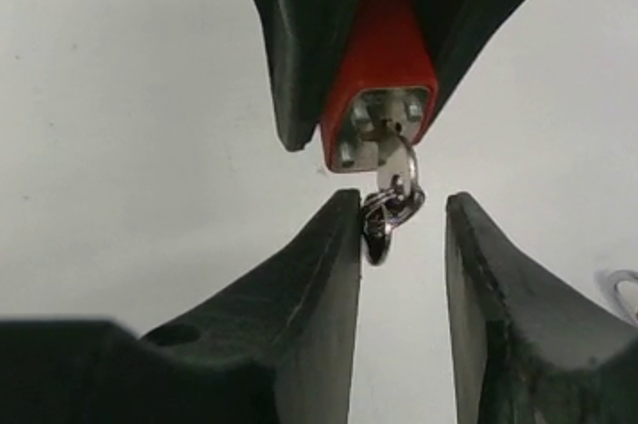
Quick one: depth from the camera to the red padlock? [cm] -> 12.4 centimetres from the camera.
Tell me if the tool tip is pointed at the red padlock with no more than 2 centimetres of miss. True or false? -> false
